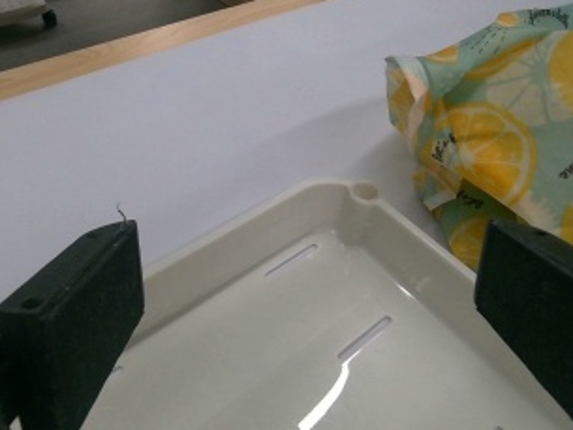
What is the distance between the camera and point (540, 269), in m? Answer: Approximately 0.077 m.
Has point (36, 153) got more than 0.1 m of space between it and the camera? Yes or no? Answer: Yes.
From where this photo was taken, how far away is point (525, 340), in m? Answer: Approximately 0.083 m.
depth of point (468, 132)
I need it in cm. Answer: Approximately 19.6 cm.
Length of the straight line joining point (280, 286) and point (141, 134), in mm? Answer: Approximately 155 mm.
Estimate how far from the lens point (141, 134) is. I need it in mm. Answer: Approximately 284 mm.
